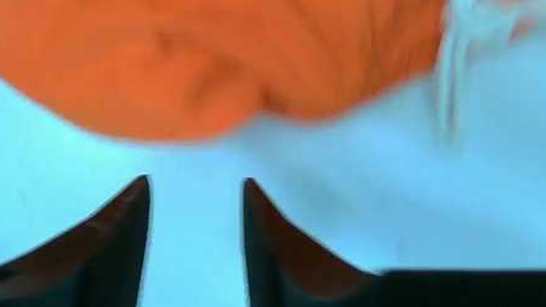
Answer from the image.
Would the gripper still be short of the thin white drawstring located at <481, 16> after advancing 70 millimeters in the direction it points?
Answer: Yes.
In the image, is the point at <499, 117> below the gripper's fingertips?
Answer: No.
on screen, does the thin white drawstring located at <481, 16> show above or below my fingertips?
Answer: Above.
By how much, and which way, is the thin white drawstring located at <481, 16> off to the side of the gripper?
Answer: 126 millimeters to the right.
